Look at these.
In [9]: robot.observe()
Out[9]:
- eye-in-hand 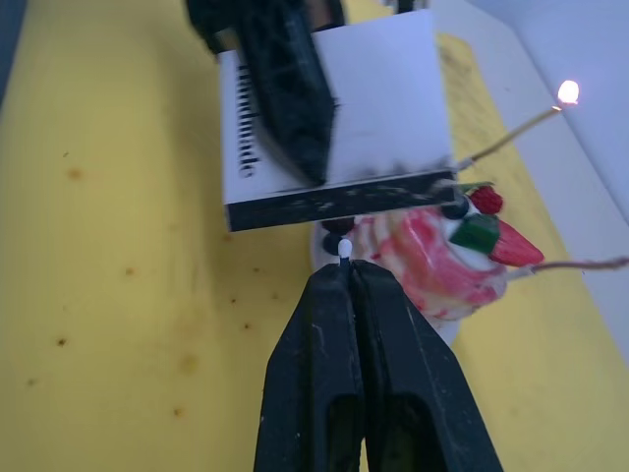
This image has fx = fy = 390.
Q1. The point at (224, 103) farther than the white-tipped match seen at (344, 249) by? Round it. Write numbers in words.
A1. Four centimetres.

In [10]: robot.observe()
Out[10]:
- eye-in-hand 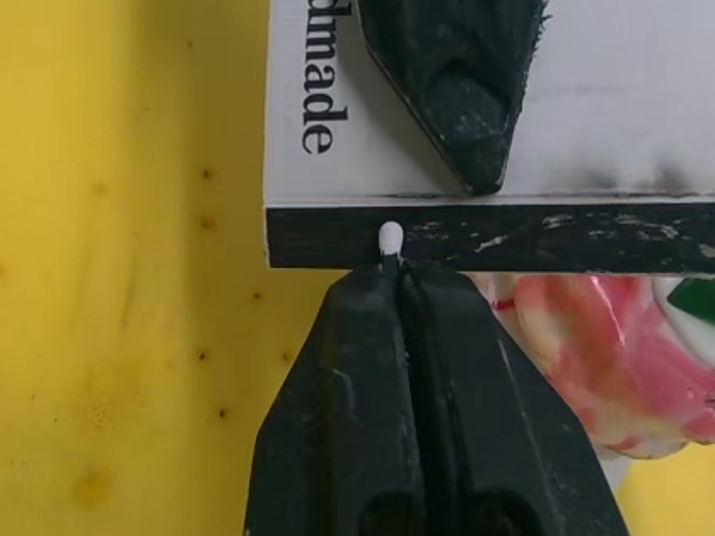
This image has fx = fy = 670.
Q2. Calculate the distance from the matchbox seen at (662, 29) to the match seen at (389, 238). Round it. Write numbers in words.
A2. Five centimetres.

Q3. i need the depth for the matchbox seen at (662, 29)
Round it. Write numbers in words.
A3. Ten centimetres.

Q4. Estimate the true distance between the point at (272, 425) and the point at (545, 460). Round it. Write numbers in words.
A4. Three centimetres.

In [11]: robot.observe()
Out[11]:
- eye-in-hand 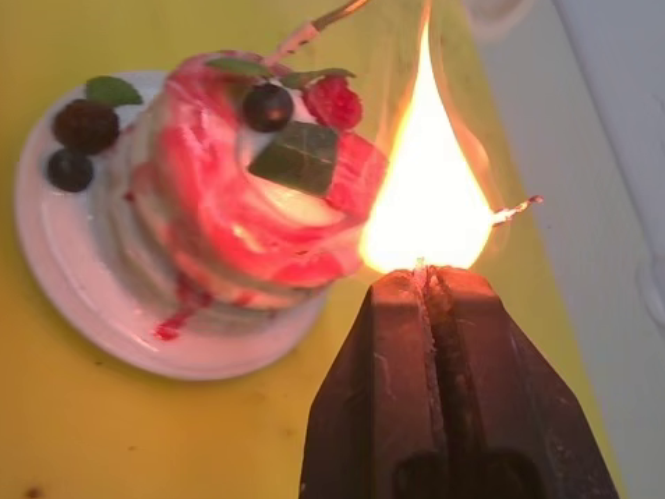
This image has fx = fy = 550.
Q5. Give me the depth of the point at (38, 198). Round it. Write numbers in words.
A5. Seventeen centimetres.

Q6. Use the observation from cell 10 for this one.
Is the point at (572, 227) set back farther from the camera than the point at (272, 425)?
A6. Yes.

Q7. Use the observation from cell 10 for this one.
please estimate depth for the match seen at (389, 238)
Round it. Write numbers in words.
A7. Eleven centimetres.

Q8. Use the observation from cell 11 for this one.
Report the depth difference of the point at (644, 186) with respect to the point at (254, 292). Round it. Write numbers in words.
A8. Forty-one centimetres.

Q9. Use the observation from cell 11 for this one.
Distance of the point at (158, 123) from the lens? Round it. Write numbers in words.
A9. Sixteen centimetres.

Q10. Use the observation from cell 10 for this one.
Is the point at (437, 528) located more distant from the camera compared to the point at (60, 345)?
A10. No.

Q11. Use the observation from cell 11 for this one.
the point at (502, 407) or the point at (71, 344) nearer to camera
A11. The point at (502, 407).

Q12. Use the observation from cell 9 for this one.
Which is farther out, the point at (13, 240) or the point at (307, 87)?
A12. The point at (13, 240).

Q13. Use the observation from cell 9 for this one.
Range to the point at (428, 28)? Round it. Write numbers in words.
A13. Fourteen centimetres.

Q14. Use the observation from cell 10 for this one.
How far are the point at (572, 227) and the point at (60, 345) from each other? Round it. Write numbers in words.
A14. Eleven centimetres.

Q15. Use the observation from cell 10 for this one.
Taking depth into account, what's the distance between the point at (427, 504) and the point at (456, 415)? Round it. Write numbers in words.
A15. One centimetre.

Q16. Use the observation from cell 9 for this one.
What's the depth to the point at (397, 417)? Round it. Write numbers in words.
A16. Six centimetres.

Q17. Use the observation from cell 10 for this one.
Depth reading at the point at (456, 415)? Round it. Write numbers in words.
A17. Seven centimetres.

